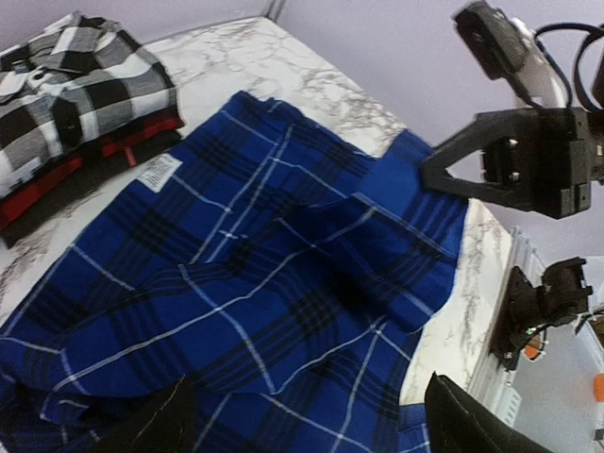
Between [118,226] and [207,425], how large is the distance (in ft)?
0.656

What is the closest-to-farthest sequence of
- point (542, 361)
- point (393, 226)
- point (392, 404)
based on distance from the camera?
point (393, 226), point (392, 404), point (542, 361)

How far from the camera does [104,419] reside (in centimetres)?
18.5

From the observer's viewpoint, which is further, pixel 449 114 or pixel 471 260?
pixel 449 114

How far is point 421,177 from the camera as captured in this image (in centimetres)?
19.0

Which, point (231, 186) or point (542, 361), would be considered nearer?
point (231, 186)

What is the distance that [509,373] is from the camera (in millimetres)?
393

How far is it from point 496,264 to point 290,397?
42.5 centimetres

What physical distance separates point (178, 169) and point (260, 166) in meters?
0.099

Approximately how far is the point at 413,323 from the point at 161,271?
0.222 m

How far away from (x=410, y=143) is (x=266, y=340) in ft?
0.568

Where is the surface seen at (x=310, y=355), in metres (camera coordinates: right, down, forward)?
(0.002, 0.105, 0.259)

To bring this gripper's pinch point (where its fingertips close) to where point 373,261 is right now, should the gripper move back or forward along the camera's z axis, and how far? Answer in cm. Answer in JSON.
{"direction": "forward", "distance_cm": 12.1}

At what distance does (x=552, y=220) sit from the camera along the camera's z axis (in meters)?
0.526

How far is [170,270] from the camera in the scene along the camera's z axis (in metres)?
0.270

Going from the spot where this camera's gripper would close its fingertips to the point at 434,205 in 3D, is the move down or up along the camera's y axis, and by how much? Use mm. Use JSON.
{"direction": "up", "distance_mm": 71}

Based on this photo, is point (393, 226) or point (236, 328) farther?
point (236, 328)

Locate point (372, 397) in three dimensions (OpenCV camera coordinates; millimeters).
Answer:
(64, 165, 285)

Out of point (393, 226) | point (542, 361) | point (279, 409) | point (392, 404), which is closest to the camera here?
point (393, 226)

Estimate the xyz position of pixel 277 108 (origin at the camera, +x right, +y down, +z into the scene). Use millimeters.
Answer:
(-41, -172, 417)

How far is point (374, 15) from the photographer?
20.15 inches

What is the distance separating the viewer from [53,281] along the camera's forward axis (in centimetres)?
21.6

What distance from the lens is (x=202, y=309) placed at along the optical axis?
0.235 meters

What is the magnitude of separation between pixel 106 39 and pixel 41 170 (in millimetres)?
163

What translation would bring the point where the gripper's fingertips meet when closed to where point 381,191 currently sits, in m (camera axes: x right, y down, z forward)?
(0.043, -0.078, 0.091)

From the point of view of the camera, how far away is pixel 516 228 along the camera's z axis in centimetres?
58.0

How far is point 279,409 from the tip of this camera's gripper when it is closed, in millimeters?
184
